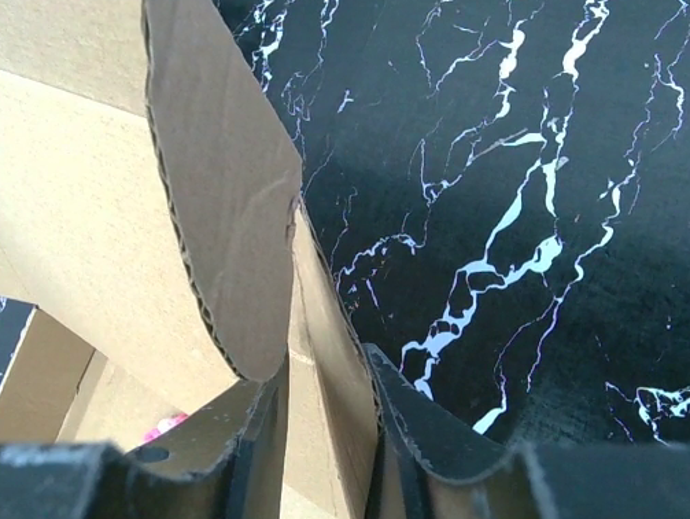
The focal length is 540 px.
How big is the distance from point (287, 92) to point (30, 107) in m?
0.207

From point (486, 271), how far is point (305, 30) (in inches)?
8.34

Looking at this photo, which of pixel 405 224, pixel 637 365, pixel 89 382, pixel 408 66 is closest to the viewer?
pixel 637 365

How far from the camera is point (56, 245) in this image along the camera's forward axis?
0.829 feet

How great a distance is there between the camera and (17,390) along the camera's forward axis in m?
0.357

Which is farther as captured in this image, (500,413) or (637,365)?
(500,413)

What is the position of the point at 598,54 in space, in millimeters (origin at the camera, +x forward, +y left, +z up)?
(288, -133, 107)

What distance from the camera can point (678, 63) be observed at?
0.270m

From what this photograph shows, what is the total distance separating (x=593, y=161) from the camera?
0.911ft

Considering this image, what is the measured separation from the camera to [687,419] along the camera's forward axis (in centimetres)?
23.8

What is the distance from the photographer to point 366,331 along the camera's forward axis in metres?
0.311

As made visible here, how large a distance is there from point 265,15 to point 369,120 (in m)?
0.129

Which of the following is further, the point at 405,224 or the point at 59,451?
the point at 405,224

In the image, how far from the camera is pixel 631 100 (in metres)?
0.276

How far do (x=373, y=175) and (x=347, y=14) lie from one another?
117 mm

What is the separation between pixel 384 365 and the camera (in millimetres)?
118

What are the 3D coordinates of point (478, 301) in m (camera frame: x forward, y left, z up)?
(0.288, -0.071, -0.022)

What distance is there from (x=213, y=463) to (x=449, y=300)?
0.787 ft

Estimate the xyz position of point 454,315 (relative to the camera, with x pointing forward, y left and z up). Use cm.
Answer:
(29.2, -5.9, -3.0)

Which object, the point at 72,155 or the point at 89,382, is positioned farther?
the point at 89,382

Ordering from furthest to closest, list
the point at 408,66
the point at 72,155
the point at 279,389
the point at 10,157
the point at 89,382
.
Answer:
the point at 89,382 → the point at 408,66 → the point at 10,157 → the point at 72,155 → the point at 279,389

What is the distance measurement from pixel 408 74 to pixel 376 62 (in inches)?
0.98

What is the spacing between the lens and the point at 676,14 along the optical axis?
0.275 m
